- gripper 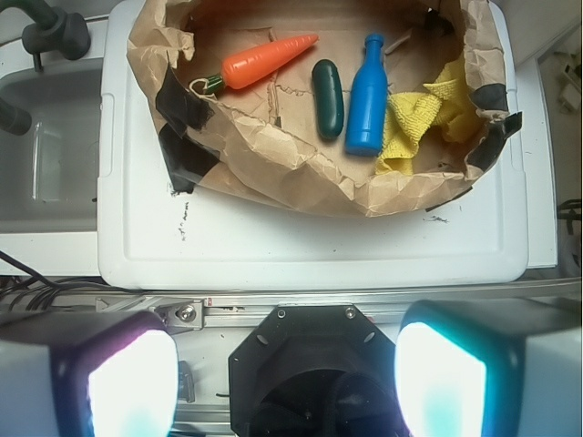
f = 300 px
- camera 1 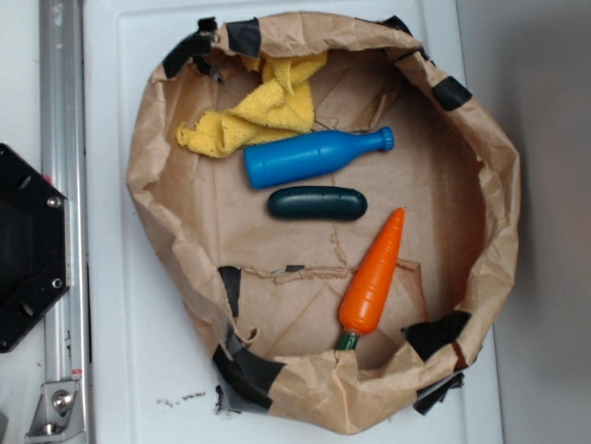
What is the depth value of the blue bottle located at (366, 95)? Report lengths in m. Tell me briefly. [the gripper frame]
Estimated at 0.288 metres.
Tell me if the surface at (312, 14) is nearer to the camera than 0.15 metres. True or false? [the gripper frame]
false
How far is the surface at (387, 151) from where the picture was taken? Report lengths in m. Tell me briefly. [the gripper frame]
Estimated at 0.297 metres.
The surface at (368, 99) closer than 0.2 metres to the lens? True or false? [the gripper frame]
false
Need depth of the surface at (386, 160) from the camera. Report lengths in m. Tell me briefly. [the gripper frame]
About 0.301 metres.
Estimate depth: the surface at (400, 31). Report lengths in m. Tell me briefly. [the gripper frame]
Estimated at 0.315 metres.
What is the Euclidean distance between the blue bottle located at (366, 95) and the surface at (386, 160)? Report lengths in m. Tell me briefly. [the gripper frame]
Approximately 0.067 metres.
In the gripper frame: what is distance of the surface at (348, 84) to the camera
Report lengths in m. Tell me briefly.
0.315 metres, roughly.
